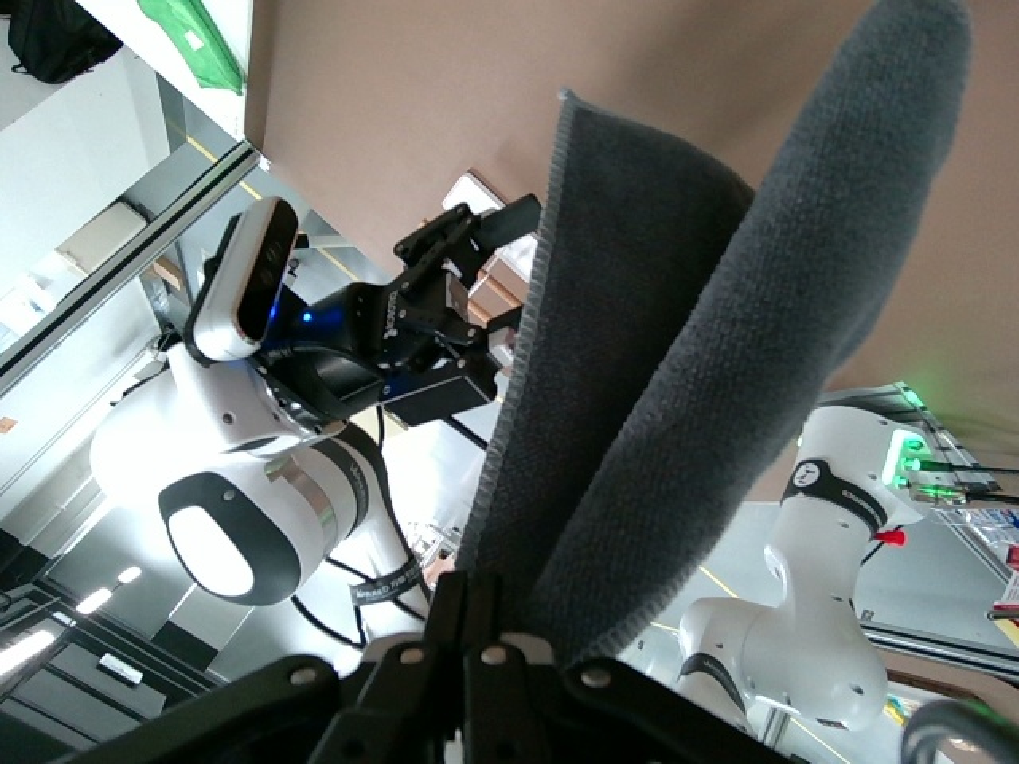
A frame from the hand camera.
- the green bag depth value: 96.3 centimetres.
